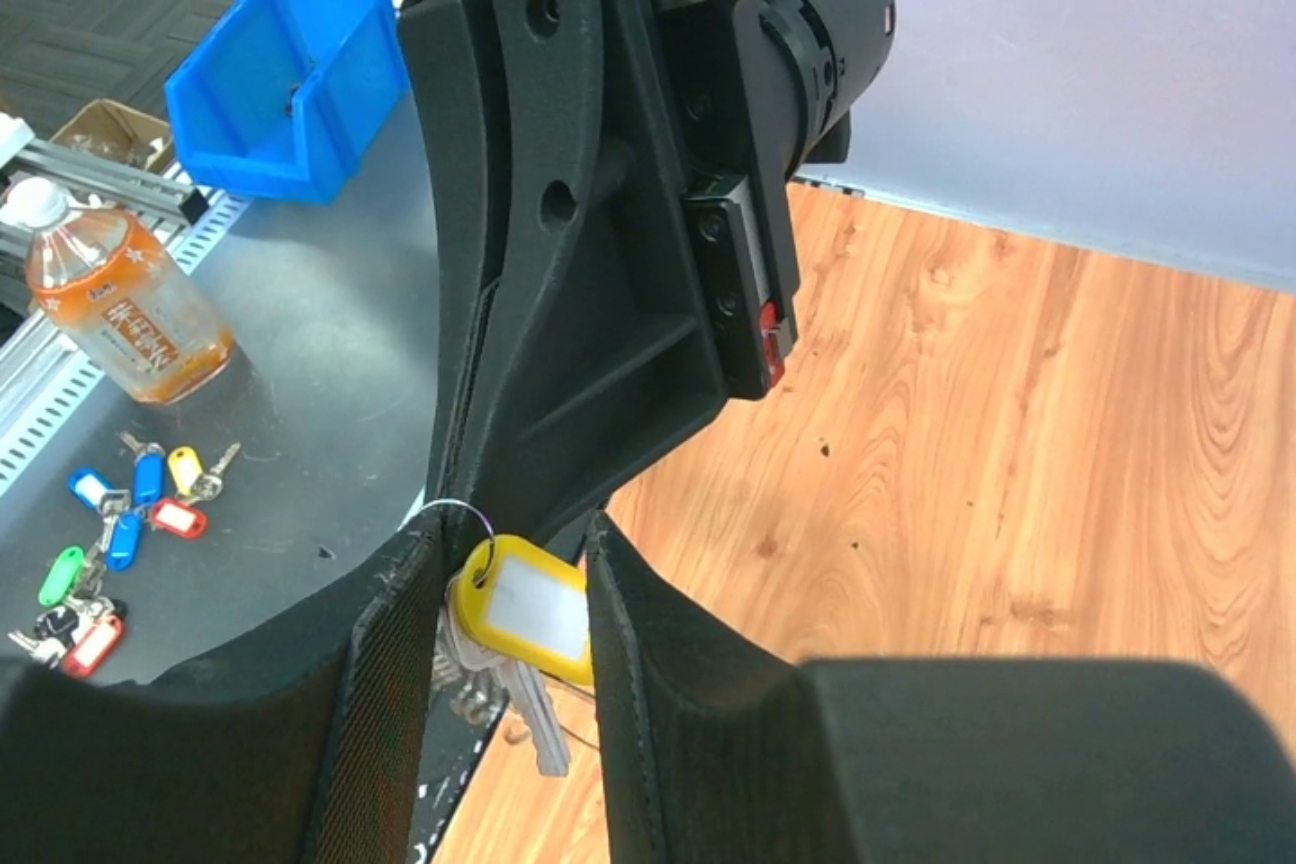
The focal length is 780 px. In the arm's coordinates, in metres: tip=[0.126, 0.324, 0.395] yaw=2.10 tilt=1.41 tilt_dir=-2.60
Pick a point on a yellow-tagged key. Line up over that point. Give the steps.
Yellow-tagged key: pixel (517, 593)
Where the gripper would land: (517, 540)
Error right in the image: about 0.001 m
Error up in the image: about -0.011 m
Image right, in the arm's axes = (cos(yaw), sin(yaw)) = (cos(2.10), sin(2.10)) = (-0.505, 0.863)
Image up, in the arm's axes = (-sin(yaw), cos(yaw)) = (-0.863, -0.505)
Move = error right * image right + error up * image up = 0.001 * (-0.505, 0.863) + (-0.011) * (-0.863, -0.505) = (0.009, 0.006) m
Goal = tip + move = (0.126, 0.324) + (0.009, 0.006) = (0.135, 0.330) m
Distance to move = sqrt(0.009^2 + 0.006^2) = 0.011 m
Lined up to begin with (within 0.02 m)? 0.011 < 0.02, so yes
